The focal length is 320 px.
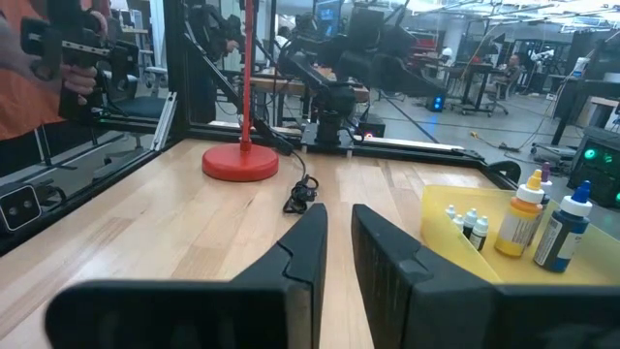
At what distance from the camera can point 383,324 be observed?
7.7cm

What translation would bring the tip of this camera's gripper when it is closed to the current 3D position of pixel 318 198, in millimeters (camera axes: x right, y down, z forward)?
(2, 19, 427)

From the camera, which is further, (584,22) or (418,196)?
(584,22)

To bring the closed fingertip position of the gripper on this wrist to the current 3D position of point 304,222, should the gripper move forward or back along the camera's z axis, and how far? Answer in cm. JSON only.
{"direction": "back", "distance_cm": 1.9}

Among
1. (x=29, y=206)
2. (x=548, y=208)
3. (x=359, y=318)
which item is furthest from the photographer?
(x=548, y=208)

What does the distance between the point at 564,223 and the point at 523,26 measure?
4.55 m

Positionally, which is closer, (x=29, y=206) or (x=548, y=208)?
(x=29, y=206)

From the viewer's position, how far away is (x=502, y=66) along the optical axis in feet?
13.01

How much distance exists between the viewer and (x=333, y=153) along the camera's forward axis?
76.2cm

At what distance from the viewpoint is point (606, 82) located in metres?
3.35

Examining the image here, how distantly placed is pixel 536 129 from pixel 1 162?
4.72 metres

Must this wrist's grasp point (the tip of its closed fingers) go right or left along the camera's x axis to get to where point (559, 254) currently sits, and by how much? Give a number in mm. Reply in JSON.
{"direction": "right", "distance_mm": 299}

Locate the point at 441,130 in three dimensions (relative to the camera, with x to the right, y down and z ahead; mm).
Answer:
(1451, -506, 3490)

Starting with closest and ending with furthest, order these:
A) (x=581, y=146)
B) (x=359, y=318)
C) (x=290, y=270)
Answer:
(x=290, y=270)
(x=359, y=318)
(x=581, y=146)

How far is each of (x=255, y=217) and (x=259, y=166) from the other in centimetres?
14.5

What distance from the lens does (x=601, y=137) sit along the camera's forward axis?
2823 mm

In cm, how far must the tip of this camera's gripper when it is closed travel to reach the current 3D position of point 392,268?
4.1

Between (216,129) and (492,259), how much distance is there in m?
0.66

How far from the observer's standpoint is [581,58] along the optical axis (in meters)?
3.56

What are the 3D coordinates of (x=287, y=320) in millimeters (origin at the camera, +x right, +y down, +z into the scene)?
(-3, 17, 36)

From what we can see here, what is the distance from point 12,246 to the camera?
346mm

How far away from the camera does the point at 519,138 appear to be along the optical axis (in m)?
3.63

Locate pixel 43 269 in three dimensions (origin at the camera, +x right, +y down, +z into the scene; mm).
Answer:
(-274, 96, 319)

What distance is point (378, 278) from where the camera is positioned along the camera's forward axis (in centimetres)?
7.9

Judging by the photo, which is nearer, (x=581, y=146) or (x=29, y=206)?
(x=29, y=206)

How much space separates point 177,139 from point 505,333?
797mm
